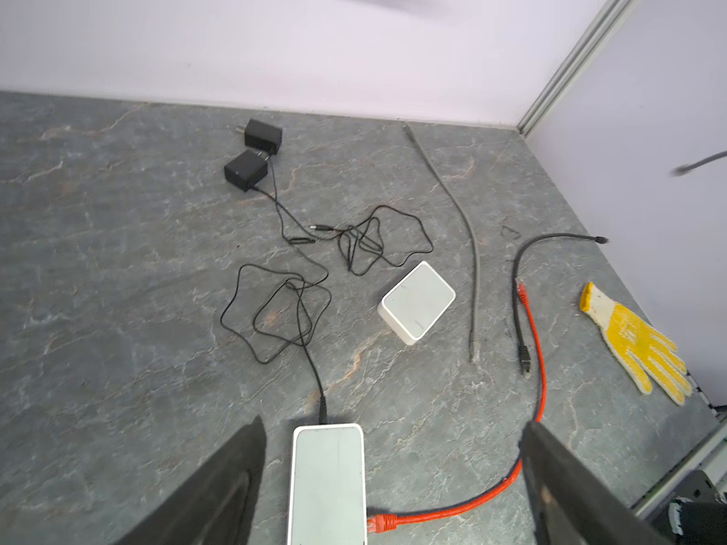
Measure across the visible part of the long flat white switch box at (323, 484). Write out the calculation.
Actual span ≈ 7.1 cm
Edge pixels: (290, 484), (365, 484)
Span in pixels = 365 − 290 = 75 px
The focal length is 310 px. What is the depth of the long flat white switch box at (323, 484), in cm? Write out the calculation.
Depth = focal length × actual span / span in pixels = 310 × 7.1 / 75 = 29.3 cm
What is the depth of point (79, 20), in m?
0.390
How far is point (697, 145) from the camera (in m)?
0.570
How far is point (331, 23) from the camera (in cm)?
49.3
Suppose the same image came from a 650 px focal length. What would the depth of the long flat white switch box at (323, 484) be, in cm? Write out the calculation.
Depth = focal length × actual span / span in pixels = 650 × 7.1 / 75 = 61.5 cm
